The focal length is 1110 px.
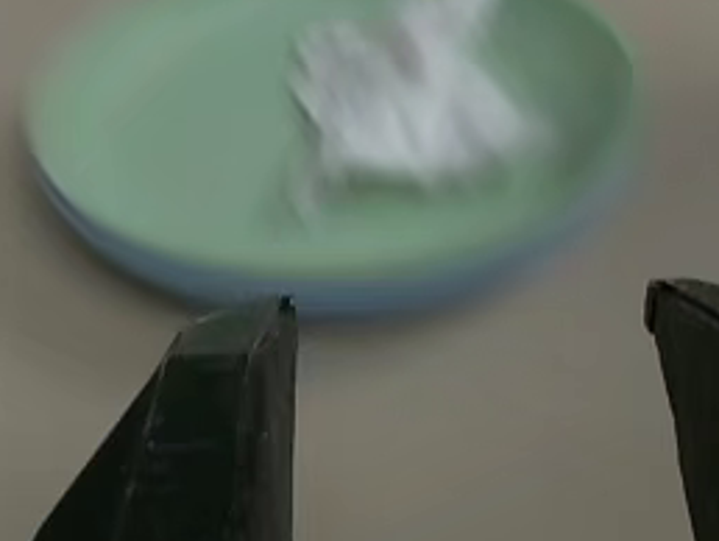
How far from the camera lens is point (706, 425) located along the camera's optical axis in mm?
88

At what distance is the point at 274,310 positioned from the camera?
0.303 feet

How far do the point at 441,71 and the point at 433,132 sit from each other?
2.7cm

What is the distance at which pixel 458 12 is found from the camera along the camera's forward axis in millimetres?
353

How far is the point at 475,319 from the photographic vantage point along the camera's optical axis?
0.931ft

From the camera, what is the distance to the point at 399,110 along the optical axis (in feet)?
1.07

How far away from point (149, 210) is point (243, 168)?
3.1 cm

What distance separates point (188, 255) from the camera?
28.0 cm

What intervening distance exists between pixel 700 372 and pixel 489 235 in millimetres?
212

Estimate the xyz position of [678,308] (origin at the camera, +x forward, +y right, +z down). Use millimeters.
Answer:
(96, 28, 3)

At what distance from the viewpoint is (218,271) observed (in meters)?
0.28

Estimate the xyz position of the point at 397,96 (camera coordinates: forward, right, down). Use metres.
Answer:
(0.331, 0.011, -0.053)

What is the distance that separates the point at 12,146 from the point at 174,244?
3.46 inches

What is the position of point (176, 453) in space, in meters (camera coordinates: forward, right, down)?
(0.071, -0.012, 0.012)

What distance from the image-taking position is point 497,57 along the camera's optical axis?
34.6 cm

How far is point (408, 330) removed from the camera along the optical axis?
11.12 inches
